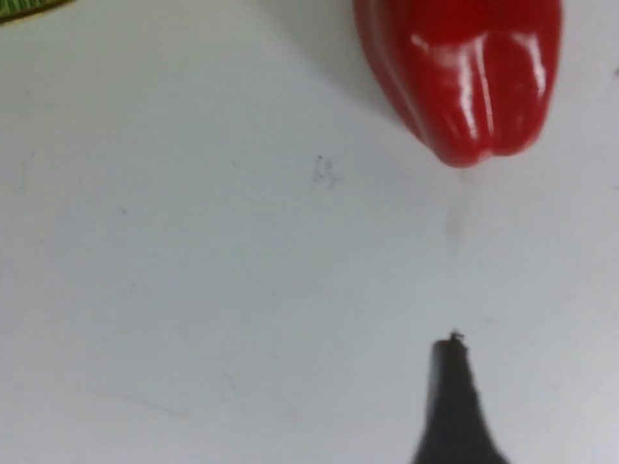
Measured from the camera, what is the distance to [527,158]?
0.268 metres

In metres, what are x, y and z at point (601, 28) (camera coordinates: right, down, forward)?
(0.133, -0.093, 0.266)

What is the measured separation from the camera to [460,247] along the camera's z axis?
27.0 cm

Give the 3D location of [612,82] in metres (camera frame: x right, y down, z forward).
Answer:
(0.139, -0.069, 0.268)

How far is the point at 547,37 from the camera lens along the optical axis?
0.678 feet

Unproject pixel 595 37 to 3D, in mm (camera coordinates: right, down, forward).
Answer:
(130, -88, 266)

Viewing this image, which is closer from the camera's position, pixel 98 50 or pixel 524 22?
pixel 524 22

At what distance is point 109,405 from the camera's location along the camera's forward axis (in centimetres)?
26.9

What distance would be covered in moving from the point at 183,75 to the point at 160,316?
0.108 metres

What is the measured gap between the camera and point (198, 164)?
261 mm

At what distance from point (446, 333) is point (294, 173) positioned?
10.3cm

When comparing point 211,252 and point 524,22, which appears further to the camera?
point 211,252

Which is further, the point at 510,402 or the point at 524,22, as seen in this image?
the point at 510,402

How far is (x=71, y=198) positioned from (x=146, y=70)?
6.5cm

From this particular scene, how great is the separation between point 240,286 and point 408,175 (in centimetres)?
9.2

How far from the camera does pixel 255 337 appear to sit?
0.269 meters

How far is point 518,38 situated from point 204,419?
20.7cm

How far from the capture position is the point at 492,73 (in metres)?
0.208

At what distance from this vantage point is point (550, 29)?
0.207m

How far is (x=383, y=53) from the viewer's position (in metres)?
0.221

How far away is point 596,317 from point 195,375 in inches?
7.49
